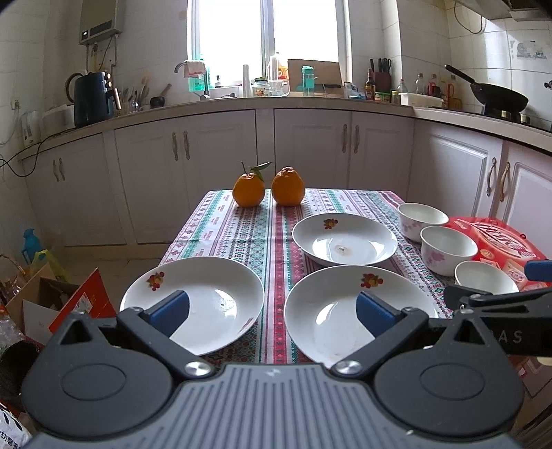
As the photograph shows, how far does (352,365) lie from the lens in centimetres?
6.0

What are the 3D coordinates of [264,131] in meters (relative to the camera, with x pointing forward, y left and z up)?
(1.145, 0.041, 0.474)

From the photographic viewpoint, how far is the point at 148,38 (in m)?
1.213

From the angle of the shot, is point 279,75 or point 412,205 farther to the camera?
point 279,75

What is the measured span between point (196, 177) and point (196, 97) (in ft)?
2.113

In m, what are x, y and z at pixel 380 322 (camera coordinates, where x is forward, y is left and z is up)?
(0.105, -0.048, -0.041)

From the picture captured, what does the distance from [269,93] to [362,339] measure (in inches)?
53.04

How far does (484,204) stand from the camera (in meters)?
0.715

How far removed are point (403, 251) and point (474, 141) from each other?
720 millimetres

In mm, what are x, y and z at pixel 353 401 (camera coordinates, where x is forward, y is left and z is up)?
(46, -18, -38)

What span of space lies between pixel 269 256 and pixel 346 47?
5.638 feet

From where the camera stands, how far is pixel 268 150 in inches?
46.85

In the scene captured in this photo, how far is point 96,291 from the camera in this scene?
709mm

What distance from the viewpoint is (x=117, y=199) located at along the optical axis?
4.069 feet

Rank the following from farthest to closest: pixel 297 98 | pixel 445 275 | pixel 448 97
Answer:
1. pixel 448 97
2. pixel 297 98
3. pixel 445 275

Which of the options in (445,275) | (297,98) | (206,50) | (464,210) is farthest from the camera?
(206,50)

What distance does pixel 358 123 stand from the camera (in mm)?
1141

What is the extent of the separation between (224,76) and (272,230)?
1.464 m

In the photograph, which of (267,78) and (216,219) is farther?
(267,78)

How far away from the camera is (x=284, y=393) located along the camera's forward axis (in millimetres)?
50

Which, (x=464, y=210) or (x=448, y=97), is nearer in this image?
(x=464, y=210)

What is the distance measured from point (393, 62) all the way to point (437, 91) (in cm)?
34.5

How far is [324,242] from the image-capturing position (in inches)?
18.21
